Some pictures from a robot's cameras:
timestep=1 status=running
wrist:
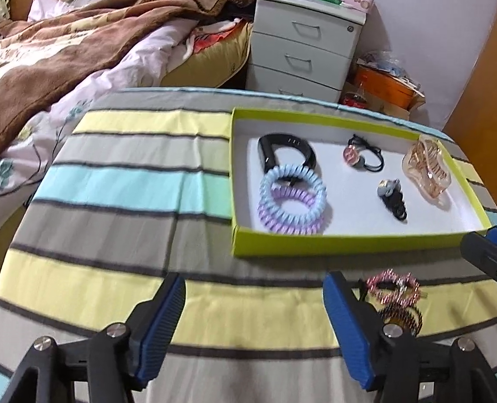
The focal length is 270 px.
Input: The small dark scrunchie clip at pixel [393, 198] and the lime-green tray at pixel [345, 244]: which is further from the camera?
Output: the small dark scrunchie clip
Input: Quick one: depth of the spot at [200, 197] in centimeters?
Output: 22.2 centimeters
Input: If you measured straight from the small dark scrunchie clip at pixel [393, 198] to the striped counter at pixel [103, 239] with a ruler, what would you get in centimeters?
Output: 25.5 centimeters
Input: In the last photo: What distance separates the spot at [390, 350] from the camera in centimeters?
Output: 6.5 centimeters
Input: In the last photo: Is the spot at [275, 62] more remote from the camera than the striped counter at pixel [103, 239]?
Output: yep
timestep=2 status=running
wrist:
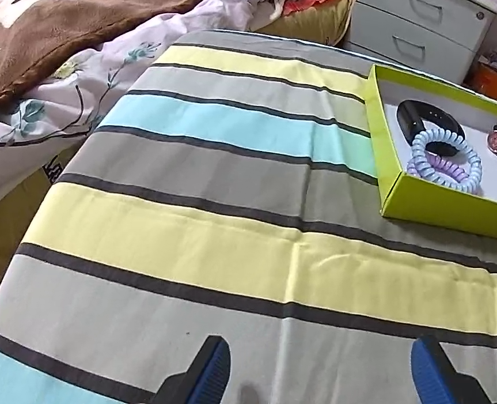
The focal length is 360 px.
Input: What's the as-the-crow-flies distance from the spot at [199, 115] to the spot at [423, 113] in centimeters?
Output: 18.7 centimeters
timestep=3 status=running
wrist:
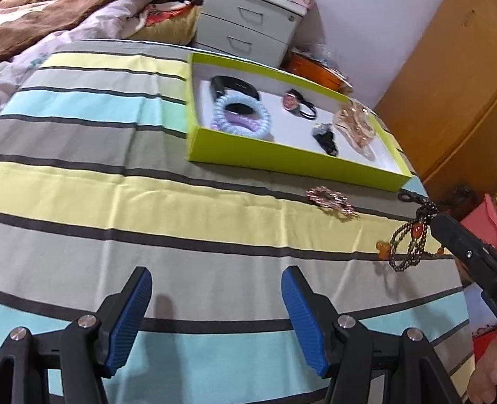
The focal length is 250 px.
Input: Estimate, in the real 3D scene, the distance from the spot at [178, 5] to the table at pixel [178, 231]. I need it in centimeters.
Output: 104.3 centimeters
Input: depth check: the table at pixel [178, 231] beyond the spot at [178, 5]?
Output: nope
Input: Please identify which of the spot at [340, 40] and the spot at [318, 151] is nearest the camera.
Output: the spot at [318, 151]
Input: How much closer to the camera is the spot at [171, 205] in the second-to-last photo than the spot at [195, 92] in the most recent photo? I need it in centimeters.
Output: 6.0 centimeters
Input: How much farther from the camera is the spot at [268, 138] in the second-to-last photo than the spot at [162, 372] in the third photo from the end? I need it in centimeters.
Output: 10.2 centimeters
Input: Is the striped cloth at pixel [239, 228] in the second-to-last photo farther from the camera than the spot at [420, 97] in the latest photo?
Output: nope
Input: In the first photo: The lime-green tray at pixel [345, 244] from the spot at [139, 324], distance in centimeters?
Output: 15.2 centimeters
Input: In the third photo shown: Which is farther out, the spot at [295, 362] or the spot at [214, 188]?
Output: the spot at [214, 188]
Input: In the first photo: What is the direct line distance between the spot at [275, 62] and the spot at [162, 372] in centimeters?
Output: 103.7 centimeters
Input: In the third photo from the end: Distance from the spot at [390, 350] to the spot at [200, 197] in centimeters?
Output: 18.5 centimeters
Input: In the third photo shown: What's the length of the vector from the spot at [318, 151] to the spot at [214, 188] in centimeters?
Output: 14.1 centimeters
